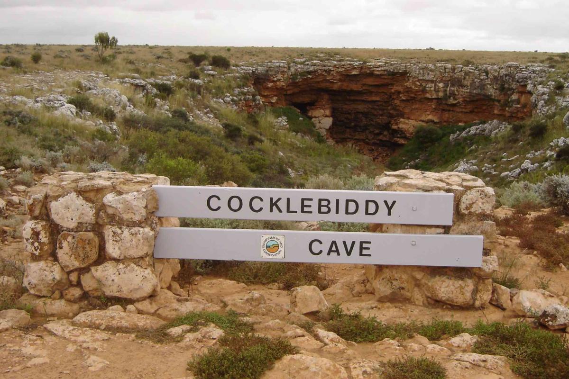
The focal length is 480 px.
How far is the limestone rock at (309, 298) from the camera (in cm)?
425.0
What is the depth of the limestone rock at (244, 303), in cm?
438.3
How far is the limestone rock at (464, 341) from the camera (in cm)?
356.6
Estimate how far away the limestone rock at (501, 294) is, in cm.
454.7
